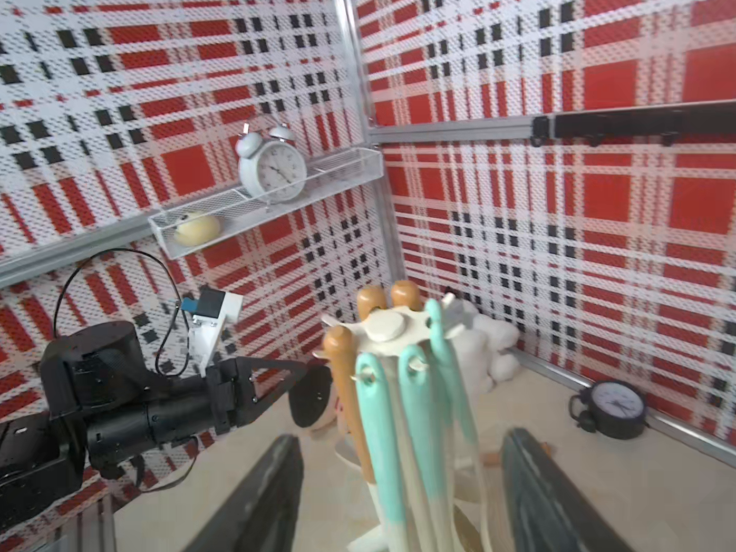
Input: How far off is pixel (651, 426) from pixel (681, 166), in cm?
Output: 38.8 centimetres
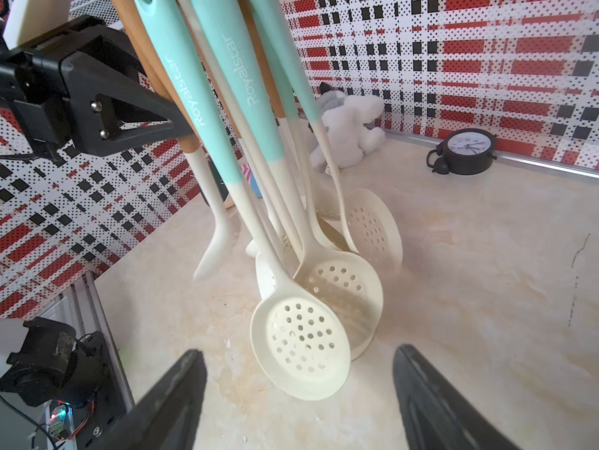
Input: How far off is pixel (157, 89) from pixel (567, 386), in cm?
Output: 48.4 centimetres
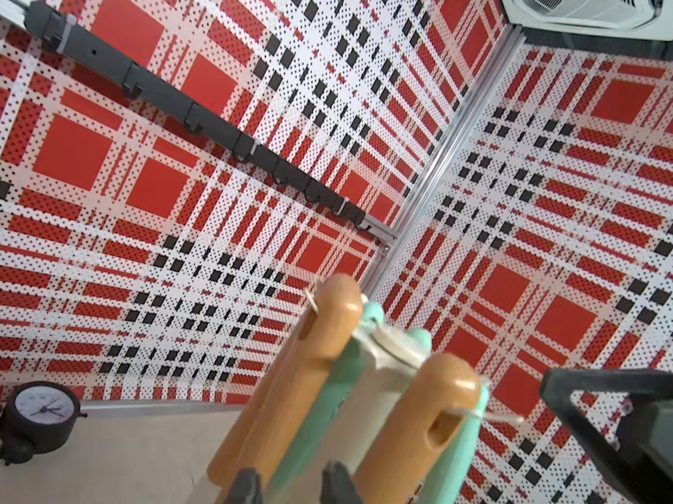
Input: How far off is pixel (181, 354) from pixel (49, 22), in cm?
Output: 53.2 centimetres
